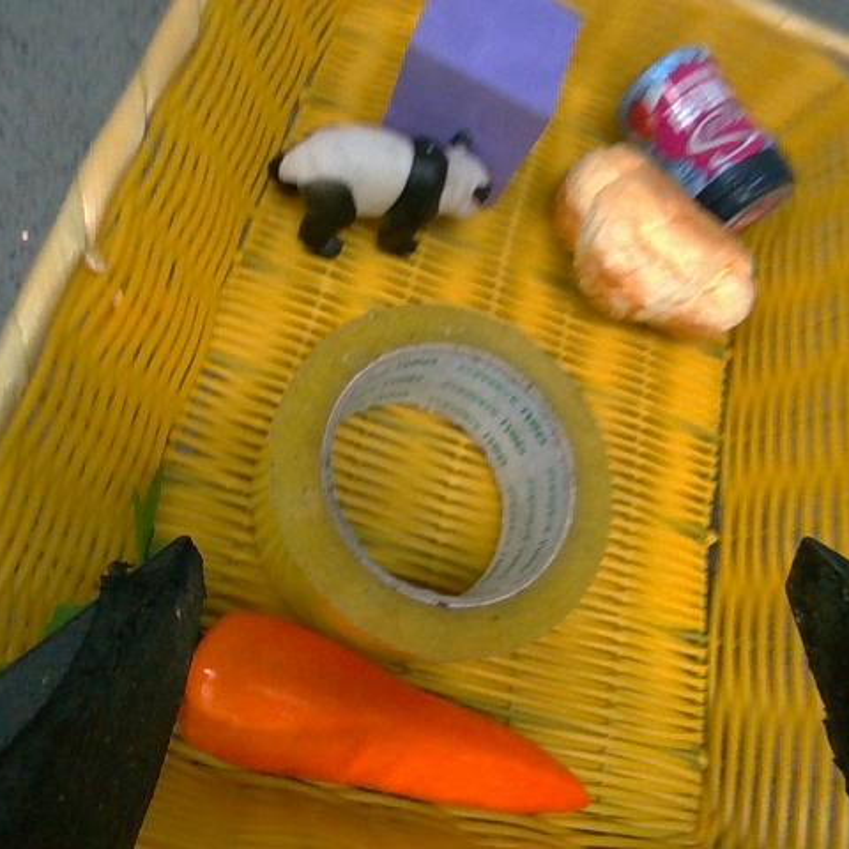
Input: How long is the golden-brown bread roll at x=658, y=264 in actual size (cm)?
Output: I'd guess 9.2 centimeters.
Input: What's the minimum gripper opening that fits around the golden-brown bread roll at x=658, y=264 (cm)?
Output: Maybe 5.5 centimeters.
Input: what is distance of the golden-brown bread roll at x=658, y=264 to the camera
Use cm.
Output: The depth is 27.1 centimeters.
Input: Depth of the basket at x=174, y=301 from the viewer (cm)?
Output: 23.6 centimeters, roughly.
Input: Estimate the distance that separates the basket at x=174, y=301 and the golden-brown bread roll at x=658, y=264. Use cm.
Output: Best guess: 17.9 centimeters.
